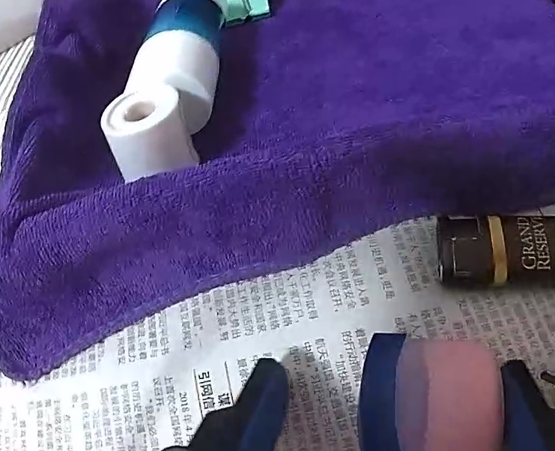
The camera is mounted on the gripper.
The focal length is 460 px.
The straight-line distance between the white roll at pixel 147,133 and the purple towel at pixel 398,107 is 9.4 cm.
Between the blue cap at pixel 382,406 and the purple towel at pixel 398,107, the one lying at greater depth is the purple towel.
The distance of the white-and-blue bottle at pixel 181,47 from the blue cap at pixel 382,406 is about 14.3 cm.
A straight line from pixel 183,385 to the dark brown bottle at pixel 548,249 would be 11.6 cm long.
The offset in depth of the white-and-blue bottle at pixel 181,47 relative to the white roll at pixel 147,133 is 2.2 cm.
The distance separating pixel 269,217 and pixel 240,34 is roughly 13.1 cm.
The scene depth at the dark brown bottle at pixel 548,249 is 11.9 cm.
